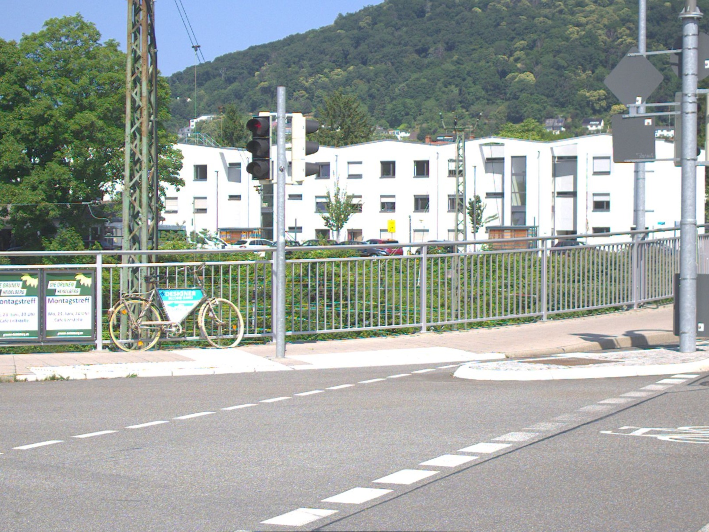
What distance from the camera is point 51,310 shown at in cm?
1958

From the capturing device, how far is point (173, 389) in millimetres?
15672

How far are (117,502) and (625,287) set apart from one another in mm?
17104

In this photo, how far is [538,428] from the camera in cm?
1193

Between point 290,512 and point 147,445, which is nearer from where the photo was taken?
point 290,512

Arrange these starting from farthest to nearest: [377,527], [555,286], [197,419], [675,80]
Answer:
[555,286] → [675,80] → [197,419] → [377,527]

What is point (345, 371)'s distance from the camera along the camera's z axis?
1790 cm

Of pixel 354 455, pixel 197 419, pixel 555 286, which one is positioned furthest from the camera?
pixel 555 286

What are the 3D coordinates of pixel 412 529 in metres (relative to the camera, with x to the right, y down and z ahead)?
(0.30, 1.35, 7.88)

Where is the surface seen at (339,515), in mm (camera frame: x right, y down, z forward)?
(-84, 1350, 8277)

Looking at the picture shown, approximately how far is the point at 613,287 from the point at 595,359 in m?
6.88

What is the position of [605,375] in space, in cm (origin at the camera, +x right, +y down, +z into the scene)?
(267, 115, 1618)

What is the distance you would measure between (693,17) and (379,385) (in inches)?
239

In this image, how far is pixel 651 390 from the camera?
15.1 metres

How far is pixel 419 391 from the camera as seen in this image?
1521 cm

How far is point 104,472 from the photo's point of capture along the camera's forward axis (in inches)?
388

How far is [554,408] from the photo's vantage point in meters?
13.4

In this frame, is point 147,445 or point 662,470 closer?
point 662,470

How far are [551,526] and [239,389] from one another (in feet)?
26.3

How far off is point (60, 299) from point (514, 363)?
6.10 metres

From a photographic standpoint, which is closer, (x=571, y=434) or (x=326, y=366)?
(x=571, y=434)

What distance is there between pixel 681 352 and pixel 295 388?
558 cm

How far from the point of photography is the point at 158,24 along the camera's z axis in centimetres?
2889
